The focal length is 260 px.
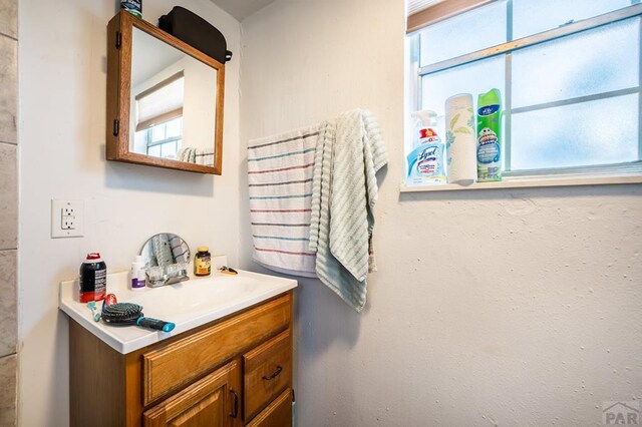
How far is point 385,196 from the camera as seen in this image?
94 centimetres

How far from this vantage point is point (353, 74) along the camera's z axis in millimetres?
1009

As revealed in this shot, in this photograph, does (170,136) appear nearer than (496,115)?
No

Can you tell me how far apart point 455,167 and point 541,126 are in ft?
0.92

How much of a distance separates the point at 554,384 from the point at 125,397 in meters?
1.05

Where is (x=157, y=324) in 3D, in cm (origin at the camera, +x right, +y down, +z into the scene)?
(-38, 26, 59)

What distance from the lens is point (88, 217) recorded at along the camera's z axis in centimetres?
85

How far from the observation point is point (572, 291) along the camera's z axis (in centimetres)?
66

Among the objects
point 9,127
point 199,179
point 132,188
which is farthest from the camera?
point 199,179

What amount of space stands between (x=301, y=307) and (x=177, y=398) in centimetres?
59

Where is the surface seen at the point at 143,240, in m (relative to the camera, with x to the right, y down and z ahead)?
(-0.68, 0.10, 0.98)

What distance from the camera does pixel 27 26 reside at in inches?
29.4

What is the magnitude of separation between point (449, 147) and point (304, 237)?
0.60 meters

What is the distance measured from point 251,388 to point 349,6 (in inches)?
56.9

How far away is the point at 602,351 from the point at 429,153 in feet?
2.21

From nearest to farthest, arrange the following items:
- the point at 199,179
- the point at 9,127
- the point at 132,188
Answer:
1. the point at 9,127
2. the point at 132,188
3. the point at 199,179

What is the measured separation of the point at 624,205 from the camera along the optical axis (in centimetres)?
61

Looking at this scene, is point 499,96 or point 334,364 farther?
point 334,364

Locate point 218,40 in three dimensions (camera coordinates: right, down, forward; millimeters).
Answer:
(-455, -765, 1131)

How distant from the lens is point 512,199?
2.39ft

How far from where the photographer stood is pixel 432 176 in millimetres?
850

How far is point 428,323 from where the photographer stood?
86 cm

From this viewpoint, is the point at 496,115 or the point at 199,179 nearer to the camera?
the point at 496,115
